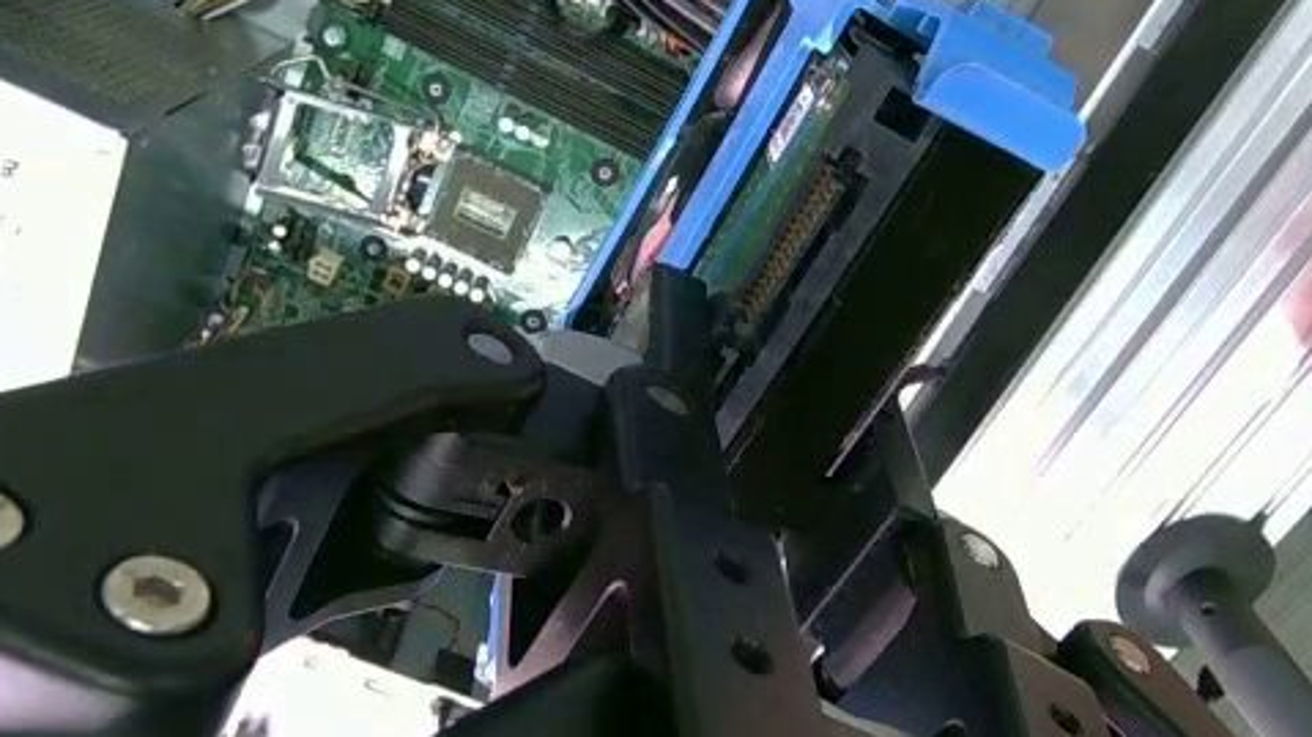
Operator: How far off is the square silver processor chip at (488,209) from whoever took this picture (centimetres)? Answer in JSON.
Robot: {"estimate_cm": 45.4}
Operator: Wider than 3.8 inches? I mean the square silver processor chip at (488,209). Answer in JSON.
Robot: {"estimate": false}
